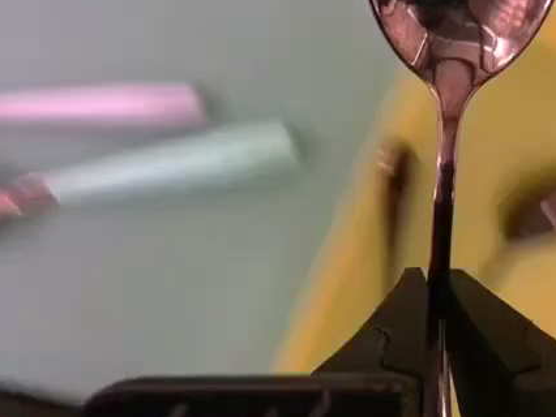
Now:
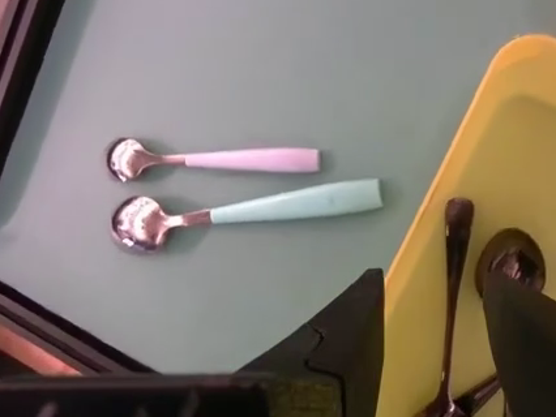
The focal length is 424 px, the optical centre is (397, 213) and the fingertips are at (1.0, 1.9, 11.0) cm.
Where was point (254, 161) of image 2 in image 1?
[99, 108]
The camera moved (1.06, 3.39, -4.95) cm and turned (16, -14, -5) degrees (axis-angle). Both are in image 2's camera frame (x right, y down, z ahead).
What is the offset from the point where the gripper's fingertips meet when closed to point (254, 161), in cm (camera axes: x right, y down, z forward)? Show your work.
Match in image 1: (99, 108)
Lens distortion: small
With the camera's turn undone = (99, 108) rotated by (-16, 14, 5) degrees = (244, 217)
Shift in y = 217 - 161 = 56 px
Pixels from centre = 217 - 213 = 4 px
Depth = (focal length · move down - pixels from centre · move ahead) / shift = (424 · 3.39 - 4 · (-4.95)) / 56 = (1437.36 - (-19.8)) / 56 = 1457.16 / 56 = 26.0 cm
Right of the camera = (x - centre x) · depth / focal length = (254 - 397) · 26.0 / 424 = -8.8 cm
Down from the camera = (y - centre y) · depth / focal length = (161 - 213) · 26.0 / 424 = -3.2 cm
From the fingertips = (right, down, depth) - fingertips = (-8.8, -3.2, 26.0) - (1.0, 1.9, 11.0) = (-9.8, -5.1, 15.0) cm
Between the fingers? no
